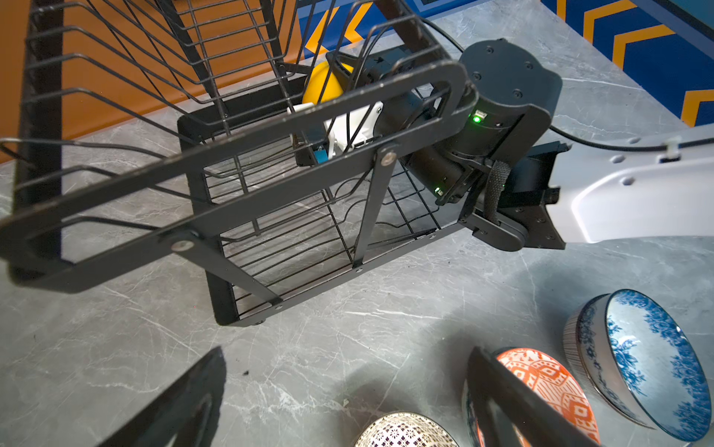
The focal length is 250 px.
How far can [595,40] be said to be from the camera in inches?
21.90

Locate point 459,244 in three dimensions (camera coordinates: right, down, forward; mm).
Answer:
(159, 34, 356)

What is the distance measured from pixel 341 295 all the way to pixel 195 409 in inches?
10.32

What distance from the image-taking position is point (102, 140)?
16.37 inches

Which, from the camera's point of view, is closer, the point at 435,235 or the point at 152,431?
the point at 152,431

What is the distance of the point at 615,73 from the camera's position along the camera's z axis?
0.480m

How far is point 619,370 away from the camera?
0.711 feet

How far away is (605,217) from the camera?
0.578 ft

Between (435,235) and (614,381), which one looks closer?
(614,381)

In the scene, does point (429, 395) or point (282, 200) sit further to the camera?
point (429, 395)

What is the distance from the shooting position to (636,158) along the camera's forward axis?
15.7 centimetres

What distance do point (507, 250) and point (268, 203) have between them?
0.223 meters

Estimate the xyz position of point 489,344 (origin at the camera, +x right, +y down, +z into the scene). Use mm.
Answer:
(177, 145, 310)

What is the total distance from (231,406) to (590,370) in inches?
14.83

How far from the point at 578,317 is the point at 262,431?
36.1 centimetres

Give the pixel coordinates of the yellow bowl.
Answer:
(322, 86)

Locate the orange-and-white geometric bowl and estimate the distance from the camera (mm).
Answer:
(549, 386), 255 mm

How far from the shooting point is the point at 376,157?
11.7 cm

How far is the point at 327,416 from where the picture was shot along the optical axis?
0.282m
